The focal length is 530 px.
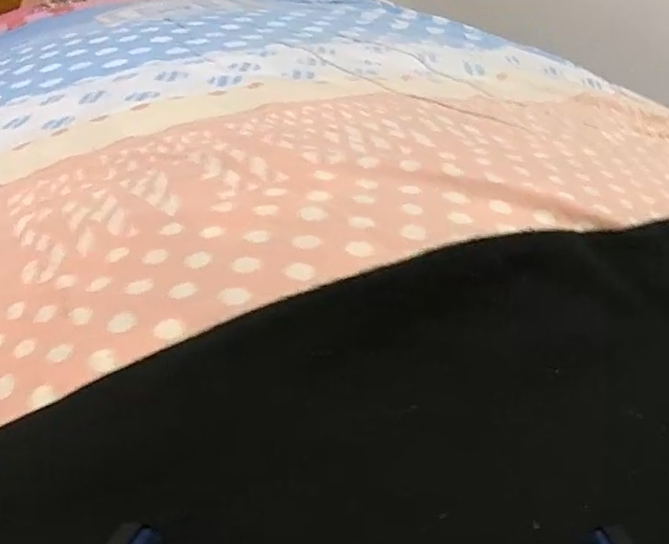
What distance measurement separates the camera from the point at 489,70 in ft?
1.873

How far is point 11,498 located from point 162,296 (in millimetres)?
87

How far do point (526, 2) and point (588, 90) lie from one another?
3.961ft

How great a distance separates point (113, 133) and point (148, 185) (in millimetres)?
117

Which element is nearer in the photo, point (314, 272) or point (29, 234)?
point (314, 272)

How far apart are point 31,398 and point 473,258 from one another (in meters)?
0.151

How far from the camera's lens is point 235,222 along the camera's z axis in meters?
0.211

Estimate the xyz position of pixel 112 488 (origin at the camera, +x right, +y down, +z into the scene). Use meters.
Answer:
(-0.055, 0.050, 0.112)

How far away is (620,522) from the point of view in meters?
0.110

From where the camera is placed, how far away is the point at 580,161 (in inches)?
11.82

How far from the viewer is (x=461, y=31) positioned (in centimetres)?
80.7

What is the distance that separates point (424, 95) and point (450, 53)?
0.240 m

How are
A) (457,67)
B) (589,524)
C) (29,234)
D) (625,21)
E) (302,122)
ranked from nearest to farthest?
(589,524), (29,234), (302,122), (457,67), (625,21)

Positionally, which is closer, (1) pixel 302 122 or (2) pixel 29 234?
(2) pixel 29 234

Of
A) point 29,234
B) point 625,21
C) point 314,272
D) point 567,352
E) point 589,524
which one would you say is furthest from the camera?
point 625,21

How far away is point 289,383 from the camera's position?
0.135 meters

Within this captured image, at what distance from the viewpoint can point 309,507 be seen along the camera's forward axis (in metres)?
0.111

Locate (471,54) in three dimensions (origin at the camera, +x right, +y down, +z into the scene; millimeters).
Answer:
(169, -289, 630)

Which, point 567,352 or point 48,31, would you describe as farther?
point 48,31

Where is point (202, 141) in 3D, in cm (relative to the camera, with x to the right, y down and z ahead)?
(-8.0, -8.2, 31.0)

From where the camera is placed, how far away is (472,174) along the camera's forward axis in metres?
0.246

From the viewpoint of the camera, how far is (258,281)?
0.179 meters
